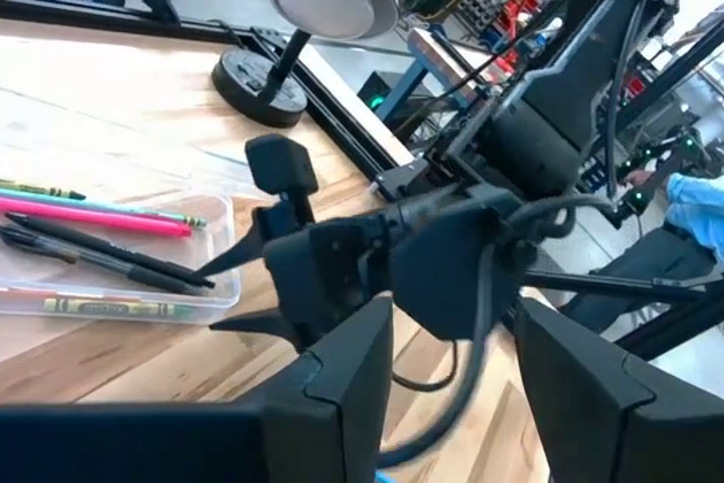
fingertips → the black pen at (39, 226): 34.6 cm
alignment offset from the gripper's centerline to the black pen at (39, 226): left: 28.3 cm; down: 3.7 cm
